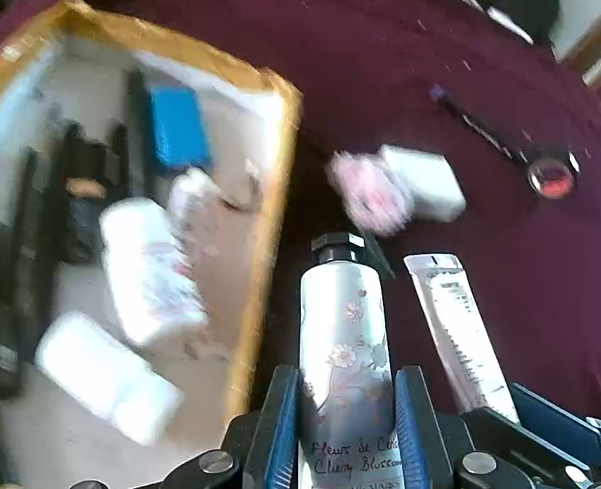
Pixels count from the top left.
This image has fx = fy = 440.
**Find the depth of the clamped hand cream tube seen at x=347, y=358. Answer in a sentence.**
The depth is 4 inches.

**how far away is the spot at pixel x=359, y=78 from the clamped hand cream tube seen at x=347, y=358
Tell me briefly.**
Straight line: 13 inches.

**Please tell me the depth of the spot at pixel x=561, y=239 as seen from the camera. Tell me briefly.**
15 inches.

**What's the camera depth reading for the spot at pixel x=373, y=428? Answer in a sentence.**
It's roughly 4 inches from the lens.

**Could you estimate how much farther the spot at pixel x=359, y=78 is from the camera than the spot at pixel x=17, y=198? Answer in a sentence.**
That's about 8 inches.

